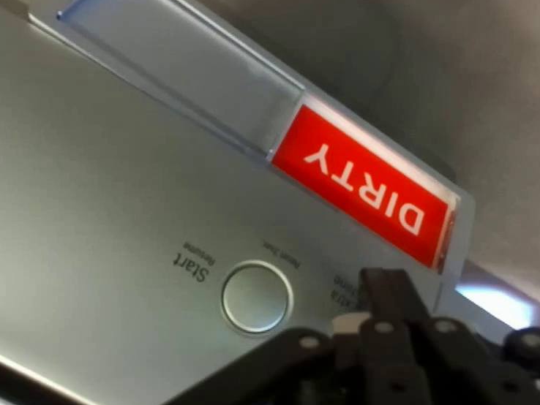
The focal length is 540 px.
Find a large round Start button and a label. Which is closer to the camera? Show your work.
Large round Start button: pixel (255, 292), depth ≈ 16.5 cm
Label: pixel (320, 156), depth ≈ 20.5 cm
Depths: 16.5 < 20.5
Closer to the camera: large round Start button
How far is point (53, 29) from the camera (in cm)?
16.9
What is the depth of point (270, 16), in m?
0.792
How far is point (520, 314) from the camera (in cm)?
22.7
